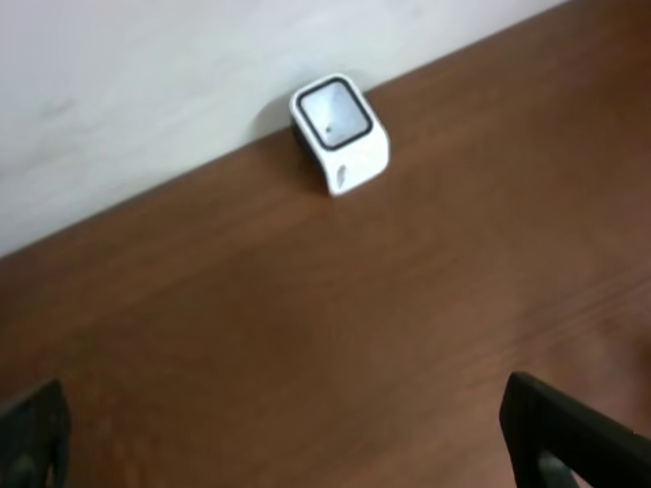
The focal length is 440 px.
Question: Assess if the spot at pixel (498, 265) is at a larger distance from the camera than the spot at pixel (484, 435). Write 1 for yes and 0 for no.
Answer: 1

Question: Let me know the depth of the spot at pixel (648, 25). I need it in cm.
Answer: 70.1

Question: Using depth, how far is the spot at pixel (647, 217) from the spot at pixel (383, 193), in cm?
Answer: 30.9

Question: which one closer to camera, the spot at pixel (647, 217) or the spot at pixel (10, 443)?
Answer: spot at pixel (10, 443)

